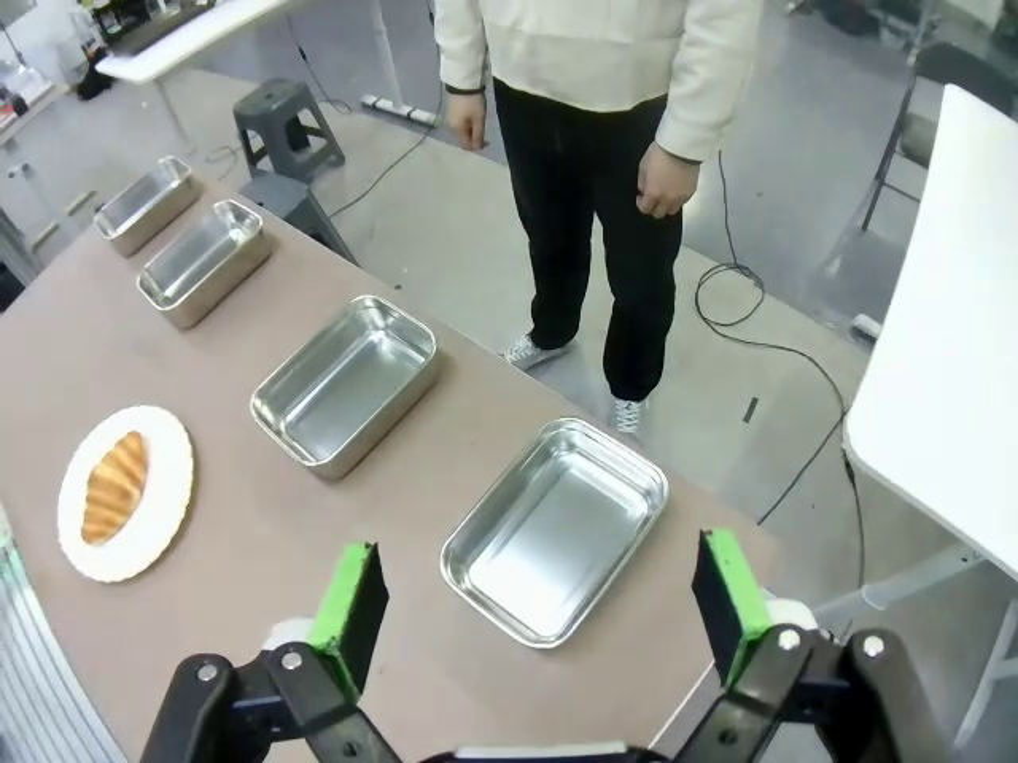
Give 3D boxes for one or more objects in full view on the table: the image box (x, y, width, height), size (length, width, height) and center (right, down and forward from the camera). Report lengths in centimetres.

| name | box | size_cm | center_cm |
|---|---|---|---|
| silver metal tray | [441, 418, 227, 231] | [18.6, 12.8, 4.3] | [4.0, 13.2, 48.8] |
| silver metal tray | [250, 296, 187, 182] | [19.0, 14.3, 5.3] | [-16.3, 0.4, 58.2] |

